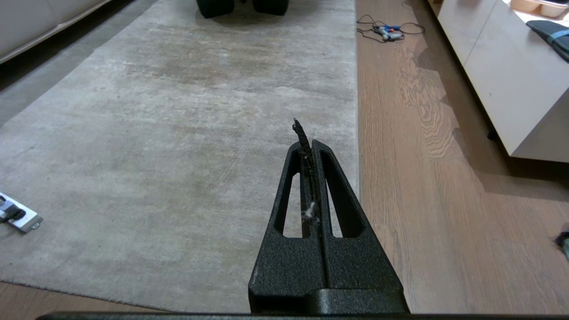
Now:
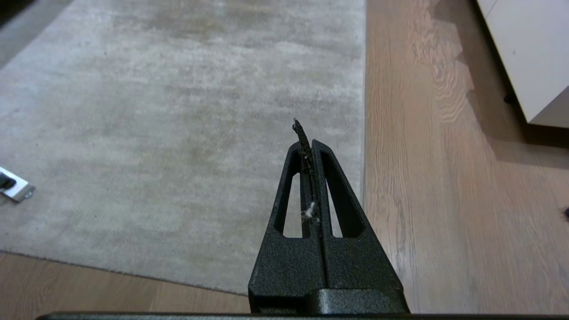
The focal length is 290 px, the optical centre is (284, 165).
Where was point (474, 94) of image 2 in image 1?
[459, 132]
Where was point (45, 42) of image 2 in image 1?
[64, 87]
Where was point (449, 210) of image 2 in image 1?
[443, 239]
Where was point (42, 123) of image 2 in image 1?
[55, 159]
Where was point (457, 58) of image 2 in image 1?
[441, 100]
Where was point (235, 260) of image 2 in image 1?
[235, 289]
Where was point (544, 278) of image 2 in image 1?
[542, 305]
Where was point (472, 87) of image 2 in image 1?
[457, 126]
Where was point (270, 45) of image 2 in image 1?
[270, 90]
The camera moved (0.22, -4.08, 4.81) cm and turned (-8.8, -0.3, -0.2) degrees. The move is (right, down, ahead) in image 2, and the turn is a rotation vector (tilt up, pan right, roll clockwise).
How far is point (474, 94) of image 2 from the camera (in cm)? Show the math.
Same point in image 1: (459, 132)
Lens distortion: small
Corrected for the turn = (459, 132) rotated by (8.8, 0.3, 0.2) degrees = (467, 86)
Disparity in y = 86 - 94 = -8 px, too small to triangulate
Depth by eye ≈ 108.8 cm
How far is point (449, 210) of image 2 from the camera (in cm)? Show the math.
Same point in image 1: (443, 239)
Lens distortion: small
Corrected for the turn = (443, 239) rotated by (8.8, 0.3, 0.2) degrees = (441, 194)
Disparity in y = 194 - 210 = -16 px
Pixels from centre = 194 - 165 = 29 px
Depth = (focal length * move down - pixels from centre * move ahead) / disparity = (290 * (-4.08) - 29 * 4.81) / (-16) = (-1183.2 - 139.49) / (-16) = -1322.69 / (-16) = 82.7 cm
